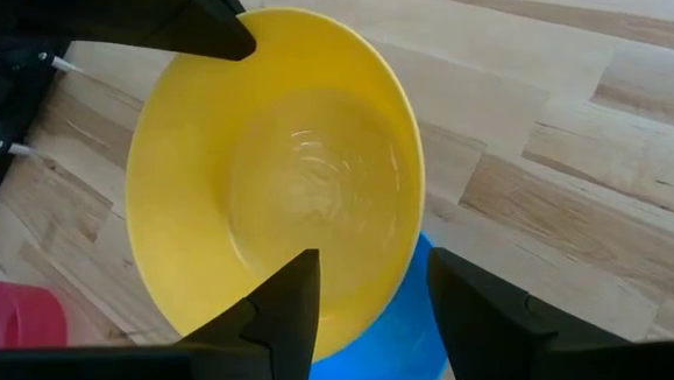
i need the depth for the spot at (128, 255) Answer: 0.347 m
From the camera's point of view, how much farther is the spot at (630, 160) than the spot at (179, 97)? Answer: 0.065 m
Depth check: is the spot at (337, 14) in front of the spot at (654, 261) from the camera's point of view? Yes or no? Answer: no
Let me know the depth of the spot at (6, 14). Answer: 0.086 m
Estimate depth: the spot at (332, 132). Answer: 0.156 m
